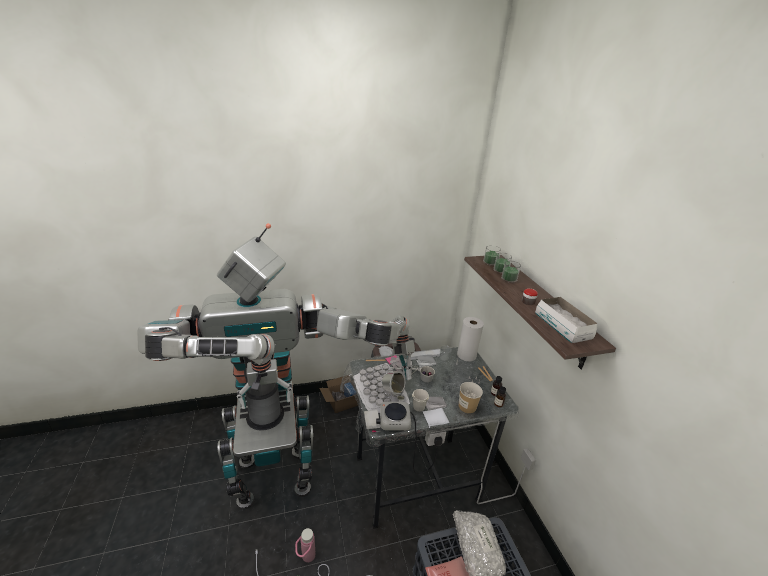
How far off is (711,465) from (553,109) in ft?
4.973

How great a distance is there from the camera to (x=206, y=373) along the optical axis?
261.8 centimetres

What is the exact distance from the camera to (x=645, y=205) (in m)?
1.353

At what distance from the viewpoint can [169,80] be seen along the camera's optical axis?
177.0cm

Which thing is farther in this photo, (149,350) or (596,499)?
(596,499)

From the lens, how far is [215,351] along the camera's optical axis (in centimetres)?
124.2

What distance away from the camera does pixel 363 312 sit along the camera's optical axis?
270.7cm

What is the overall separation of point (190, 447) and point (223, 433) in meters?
0.207

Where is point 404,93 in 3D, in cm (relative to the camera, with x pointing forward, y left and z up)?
(206.2, -11.1, 105.6)

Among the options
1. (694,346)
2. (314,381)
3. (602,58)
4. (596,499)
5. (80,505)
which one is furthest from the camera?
(314,381)

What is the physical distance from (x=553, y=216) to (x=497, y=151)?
63.1 centimetres

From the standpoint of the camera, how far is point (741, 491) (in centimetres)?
113.1

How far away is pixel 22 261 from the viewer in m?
1.983

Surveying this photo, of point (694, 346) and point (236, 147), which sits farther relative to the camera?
point (236, 147)

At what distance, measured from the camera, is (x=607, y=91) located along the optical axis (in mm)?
1467

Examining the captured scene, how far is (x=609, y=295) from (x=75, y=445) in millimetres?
3190

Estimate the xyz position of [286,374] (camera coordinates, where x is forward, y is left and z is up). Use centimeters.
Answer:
(214.9, 55.2, -49.0)

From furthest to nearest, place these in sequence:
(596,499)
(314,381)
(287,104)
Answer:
(314,381) → (287,104) → (596,499)

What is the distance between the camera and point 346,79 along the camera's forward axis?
6.419 ft

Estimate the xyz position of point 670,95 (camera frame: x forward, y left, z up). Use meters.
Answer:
(1.238, -0.935, 0.628)

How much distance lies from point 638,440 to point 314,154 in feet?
6.572

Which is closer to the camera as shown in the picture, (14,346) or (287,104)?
(287,104)

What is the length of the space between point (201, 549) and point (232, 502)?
260 millimetres
